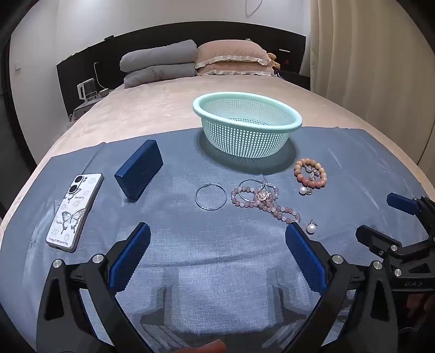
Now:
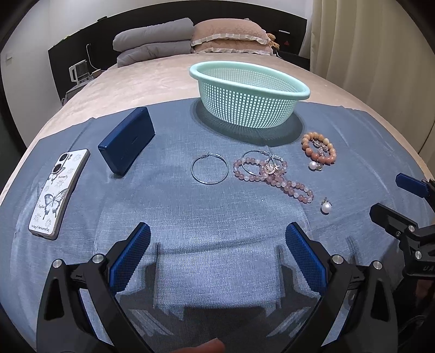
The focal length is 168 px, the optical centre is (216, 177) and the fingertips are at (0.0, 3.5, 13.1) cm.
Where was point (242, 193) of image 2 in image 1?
[237, 218]
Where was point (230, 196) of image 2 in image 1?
[227, 220]
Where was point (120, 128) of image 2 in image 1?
[133, 159]
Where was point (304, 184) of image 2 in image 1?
[292, 208]
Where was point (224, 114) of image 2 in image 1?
[224, 146]
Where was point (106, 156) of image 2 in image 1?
[121, 183]
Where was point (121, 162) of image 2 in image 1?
[134, 189]
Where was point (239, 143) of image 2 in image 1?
[237, 172]
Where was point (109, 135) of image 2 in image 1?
[124, 165]
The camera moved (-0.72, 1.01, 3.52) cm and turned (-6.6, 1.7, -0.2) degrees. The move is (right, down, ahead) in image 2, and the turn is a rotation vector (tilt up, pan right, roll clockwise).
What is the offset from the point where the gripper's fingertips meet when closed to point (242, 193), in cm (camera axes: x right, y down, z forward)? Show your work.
In image 1: (237, 218)
Lens distortion: too large to triangulate
Depth by eye ≈ 17.4 cm
Right of the camera = (x − centre x) × depth ÷ focal length = (242 − 216) × 17.4 ÷ 168 = 2.7 cm
Down from the camera = (y − centre y) × depth ÷ focal length = (193 − 177) × 17.4 ÷ 168 = 1.7 cm
Offset = (right, down, depth) − fingertips = (2.7, 1.7, 17.4) − (0.0, 3.5, 13.1) = (2.7, -1.8, 4.3) cm
Between the fingers? no
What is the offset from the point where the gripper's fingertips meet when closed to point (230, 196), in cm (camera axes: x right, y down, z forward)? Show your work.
In image 1: (227, 220)
Lens distortion: small
Without the rotation = (227, 220) rotated by (6.6, -1.7, 0.2) degrees = (222, 200)
Parallax in x = 222 − 230 = -8 px, too small to triangulate
Depth by eye ≈ 17.2 cm
Right of the camera = (x − centre x) × depth ÷ focal length = (230 − 216) × 17.2 ÷ 168 = 1.4 cm
Down from the camera = (y − centre y) × depth ÷ focal length = (196 − 177) × 17.2 ÷ 168 = 1.9 cm
Offset = (right, down, depth) − fingertips = (1.4, 1.9, 17.2) − (0.0, 3.5, 13.1) = (1.4, -1.6, 4.1) cm
Between the fingers? no
